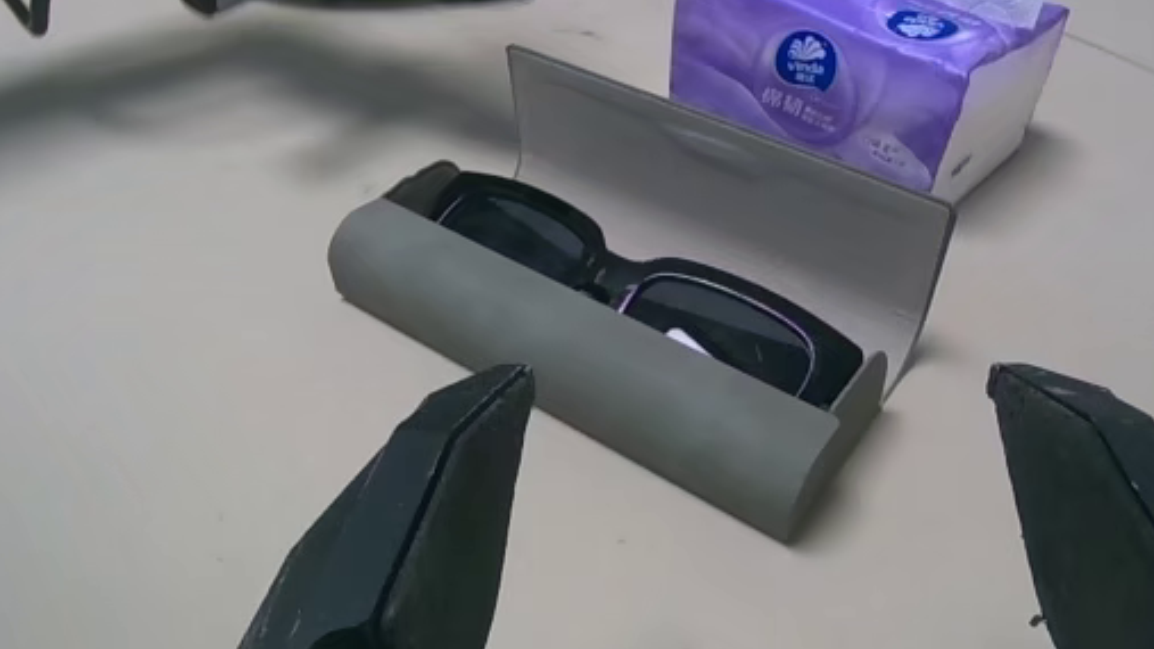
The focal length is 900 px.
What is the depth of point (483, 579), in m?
0.103
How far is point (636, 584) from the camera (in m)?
0.198
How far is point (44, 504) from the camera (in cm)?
20.0
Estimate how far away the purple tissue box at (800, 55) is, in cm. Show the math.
Actual size: about 13.9 cm
Endpoints: (674, 26), (1031, 109)
Apparent size = sqrt((1031 - 674)^2 + (109 - 26)^2) = 367 px
Distance from the camera = focal length * actual size / apparent size = 900 * 13.9 / 367 = 34.1 cm
